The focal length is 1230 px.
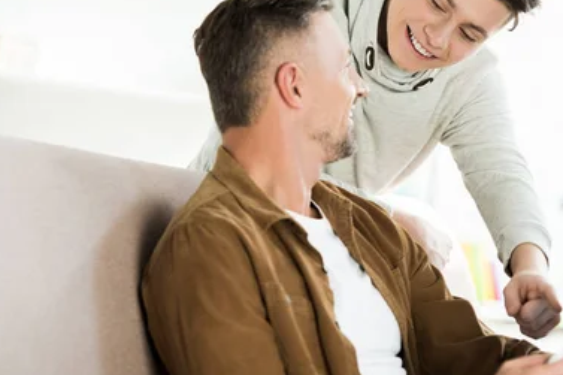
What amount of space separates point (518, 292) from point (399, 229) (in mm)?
217

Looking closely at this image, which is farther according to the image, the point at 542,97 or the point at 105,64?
the point at 542,97

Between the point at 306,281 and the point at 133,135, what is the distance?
8.61 feet

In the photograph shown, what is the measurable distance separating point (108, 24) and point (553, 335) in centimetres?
186

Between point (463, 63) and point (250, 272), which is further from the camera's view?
point (463, 63)

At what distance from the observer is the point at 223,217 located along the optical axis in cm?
155

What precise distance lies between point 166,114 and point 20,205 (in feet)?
8.95

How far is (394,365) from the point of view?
1730mm

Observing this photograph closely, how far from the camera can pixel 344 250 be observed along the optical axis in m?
1.78

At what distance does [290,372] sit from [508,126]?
1120mm

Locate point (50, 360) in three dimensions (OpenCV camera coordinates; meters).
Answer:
(-0.26, 0.19, 1.38)

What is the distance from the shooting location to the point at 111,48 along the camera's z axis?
408 cm

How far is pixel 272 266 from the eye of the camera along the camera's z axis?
1.54 m

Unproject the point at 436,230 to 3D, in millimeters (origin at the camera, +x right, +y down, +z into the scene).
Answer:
(312, 87, 2454)

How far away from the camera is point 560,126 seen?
4837 millimetres

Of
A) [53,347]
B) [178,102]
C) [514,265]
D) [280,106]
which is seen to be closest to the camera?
[53,347]

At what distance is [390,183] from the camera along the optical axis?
8.37 feet

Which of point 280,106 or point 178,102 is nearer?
point 280,106

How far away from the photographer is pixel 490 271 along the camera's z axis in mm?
4337

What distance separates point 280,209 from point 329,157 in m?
0.18

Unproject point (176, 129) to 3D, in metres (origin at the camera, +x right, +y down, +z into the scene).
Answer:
(-0.35, -0.20, 4.16)

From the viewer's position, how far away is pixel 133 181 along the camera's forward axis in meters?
1.68

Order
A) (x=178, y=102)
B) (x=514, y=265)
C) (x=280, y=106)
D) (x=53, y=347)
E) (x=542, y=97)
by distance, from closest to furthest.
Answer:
(x=53, y=347) < (x=280, y=106) < (x=514, y=265) < (x=178, y=102) < (x=542, y=97)
